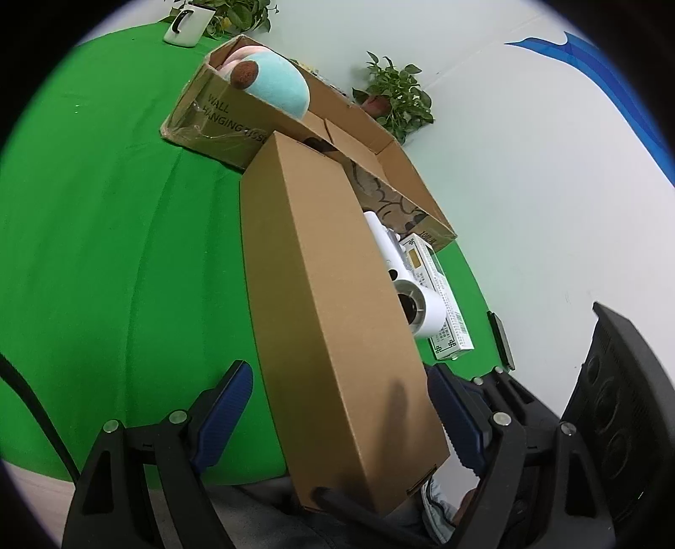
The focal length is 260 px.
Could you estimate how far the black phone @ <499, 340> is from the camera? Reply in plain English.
Somewhere near 59.2 centimetres.
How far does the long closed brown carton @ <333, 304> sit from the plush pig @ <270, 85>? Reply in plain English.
The distance is about 19.2 centimetres.
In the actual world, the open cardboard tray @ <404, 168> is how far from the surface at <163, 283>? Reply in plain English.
Close to 53.7 centimetres.
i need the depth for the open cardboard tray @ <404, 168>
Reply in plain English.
51.7 centimetres, roughly.
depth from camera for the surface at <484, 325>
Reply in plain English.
Roughly 58.1 centimetres from the viewpoint.
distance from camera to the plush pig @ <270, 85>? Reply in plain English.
About 16.1 centimetres from the camera.
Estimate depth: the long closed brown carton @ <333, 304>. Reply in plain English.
Somewhere near 13.1 centimetres.
